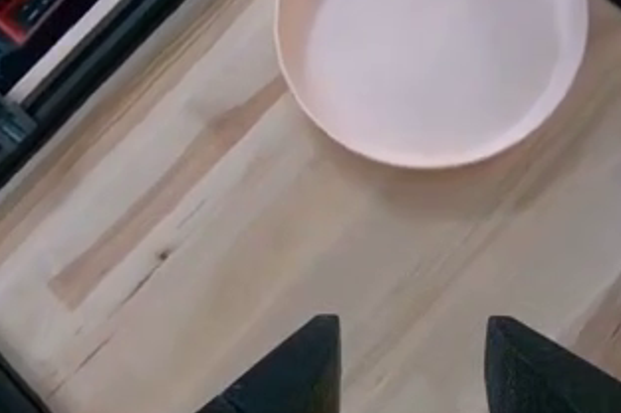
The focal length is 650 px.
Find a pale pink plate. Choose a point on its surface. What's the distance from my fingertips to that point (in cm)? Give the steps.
Where the fingertips would meet: at (422, 346), depth ≈ 11.0 cm
Pale pink plate: at (431, 10), depth ≈ 40.5 cm
Forward = object depth − fingertip depth = 40.5 − 11.0 = 29.5 cm
Right of the fingertips ≈ 3.3 cm
Down from the fingertips ≈ -16.0 cm
Straight-line distance = √(forward² + right² + down²) = √(29.5² + 3.3² + (-16.0)²) = 33.7 cm
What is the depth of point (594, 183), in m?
0.380
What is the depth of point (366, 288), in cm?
38.4
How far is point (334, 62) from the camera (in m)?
0.405
